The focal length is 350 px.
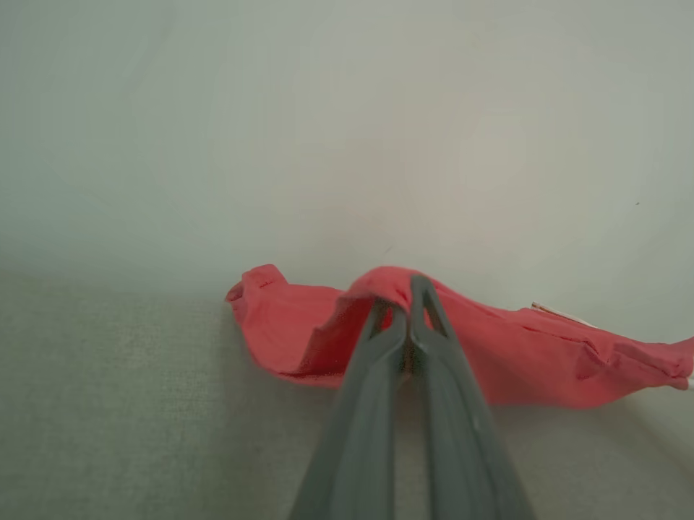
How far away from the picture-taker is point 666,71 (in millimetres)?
395

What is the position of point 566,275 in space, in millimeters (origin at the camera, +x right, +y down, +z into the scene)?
(364, 25, 528)

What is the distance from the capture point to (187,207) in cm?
34.8

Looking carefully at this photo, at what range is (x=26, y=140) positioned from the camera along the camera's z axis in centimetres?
29.4

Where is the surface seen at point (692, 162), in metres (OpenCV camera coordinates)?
(0.547, -0.158, 0.471)

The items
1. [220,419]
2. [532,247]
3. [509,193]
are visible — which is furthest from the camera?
[532,247]

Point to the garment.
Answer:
[537, 353]

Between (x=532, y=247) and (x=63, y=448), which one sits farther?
(x=532, y=247)

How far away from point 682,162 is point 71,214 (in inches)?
30.75

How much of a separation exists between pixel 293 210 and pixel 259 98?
0.355ft

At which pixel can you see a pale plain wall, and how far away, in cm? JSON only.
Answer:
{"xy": [393, 109], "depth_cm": 35.2}

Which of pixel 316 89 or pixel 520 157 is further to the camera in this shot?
pixel 520 157

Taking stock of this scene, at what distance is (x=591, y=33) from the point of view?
14.00 inches

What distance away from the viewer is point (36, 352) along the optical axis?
0.163 meters

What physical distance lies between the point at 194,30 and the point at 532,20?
321 millimetres

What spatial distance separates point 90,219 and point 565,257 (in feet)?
1.977

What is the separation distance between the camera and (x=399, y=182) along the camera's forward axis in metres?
0.390

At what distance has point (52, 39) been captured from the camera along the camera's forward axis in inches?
10.63

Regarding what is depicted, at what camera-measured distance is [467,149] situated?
39.0 cm
